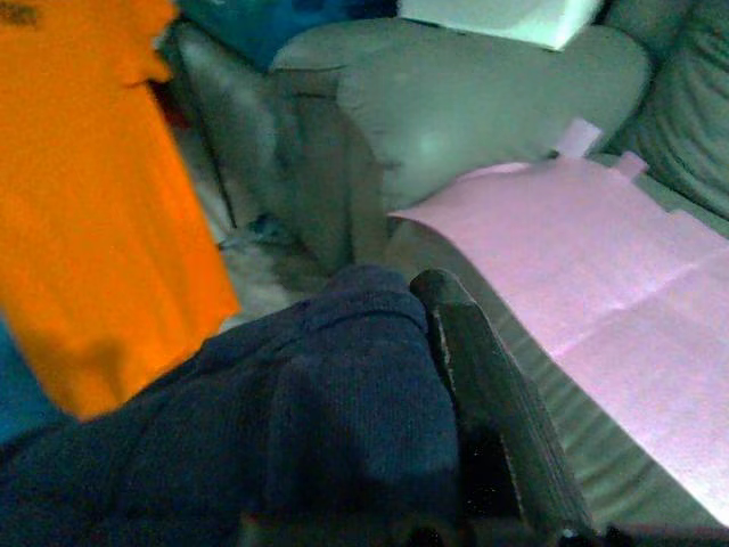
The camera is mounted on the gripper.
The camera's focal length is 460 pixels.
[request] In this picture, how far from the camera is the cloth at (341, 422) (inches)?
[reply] 2.4 in
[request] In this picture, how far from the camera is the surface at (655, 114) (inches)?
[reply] 30.6 in
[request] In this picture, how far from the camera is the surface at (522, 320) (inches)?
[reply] 19.4 in
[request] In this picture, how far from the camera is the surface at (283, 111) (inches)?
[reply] 33.3 in
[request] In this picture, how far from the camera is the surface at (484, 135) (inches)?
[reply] 26.1 in
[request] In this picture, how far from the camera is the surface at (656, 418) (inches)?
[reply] 17.4 in
